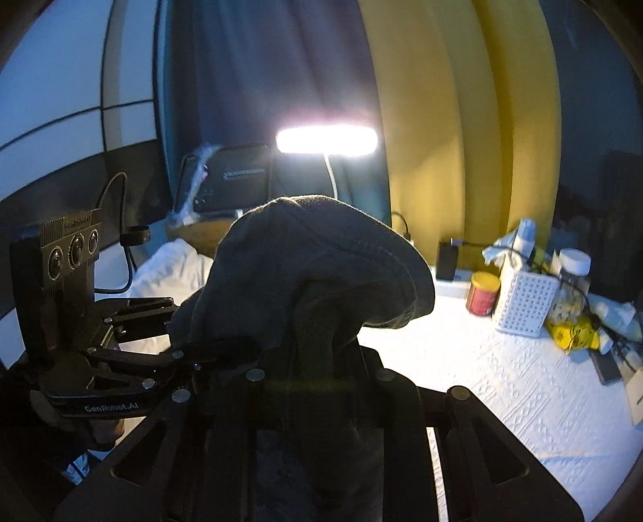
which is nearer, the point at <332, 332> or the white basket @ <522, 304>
the point at <332, 332>
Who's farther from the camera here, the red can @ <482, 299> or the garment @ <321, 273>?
the red can
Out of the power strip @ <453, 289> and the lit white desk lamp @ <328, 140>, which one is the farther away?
the power strip
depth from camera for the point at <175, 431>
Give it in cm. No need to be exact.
5 cm
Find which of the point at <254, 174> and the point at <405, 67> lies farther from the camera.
the point at <254, 174>
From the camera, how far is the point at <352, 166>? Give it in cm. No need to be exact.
46 cm
